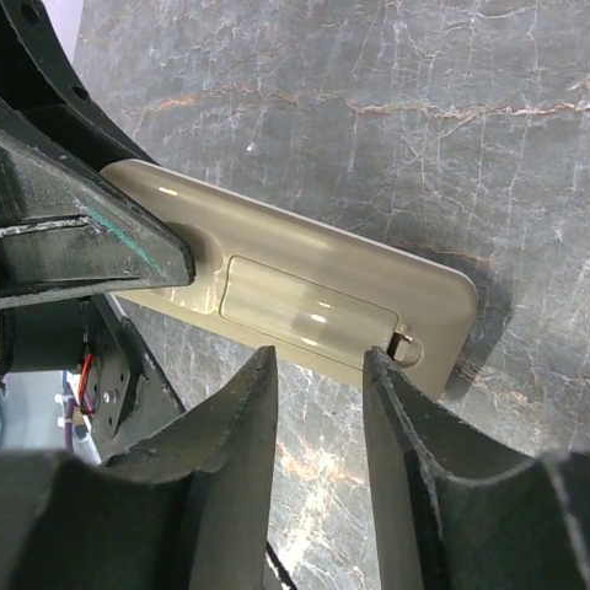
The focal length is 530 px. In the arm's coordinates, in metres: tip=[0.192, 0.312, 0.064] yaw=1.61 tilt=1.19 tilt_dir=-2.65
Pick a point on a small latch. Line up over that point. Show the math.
Small latch: at (405, 344)
Where the gripper would land: (439, 354)
Gap right in the picture ≈ 0.007 m (measured parallel to the ground, though from here the point appears left of the landing spot)
Gap up in the picture ≈ 0.003 m
Picture right, in the arm's axes = (cos(yaw), sin(yaw)) = (cos(1.61), sin(1.61)) = (-0.039, 0.999)
Picture up, in the arm's axes = (-sin(yaw), cos(yaw)) = (-0.999, -0.039)
Move = gap right × picture right + gap up × picture up = 0.007 × (-0.039, 0.999) + 0.003 × (-0.999, -0.039) = (-0.003, 0.007) m
Target = tip + move = (0.192, 0.312) + (-0.003, 0.007) = (0.189, 0.319) m
Distance to move = √((-0.003)² + 0.007²) = 0.008 m
Lined up already (within 0.02 m)? 0.008 < 0.02, so yes
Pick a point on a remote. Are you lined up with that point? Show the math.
Remote: at (298, 289)
Where the gripper would land: (439, 354)
Gap right in the picture ≈ -0.014 m
Gap up in the picture ≈ 0.020 m
Picture right, in the arm's axes = (cos(yaw), sin(yaw)) = (cos(1.61), sin(1.61)) = (-0.039, 0.999)
Picture up, in the arm's axes = (-sin(yaw), cos(yaw)) = (-0.999, -0.039)
Move = gap right × picture right + gap up × picture up = -0.014 × (-0.039, 0.999) + 0.020 × (-0.999, -0.039) = (-0.019, -0.015) m
Target = tip + move = (0.192, 0.312) + (-0.019, -0.015) = (0.173, 0.297) m
Distance to move = √((-0.019)² + (-0.015)²) = 0.024 m
Lined up (within 0.02 m)? 0.024 ≥ 0.02, so no
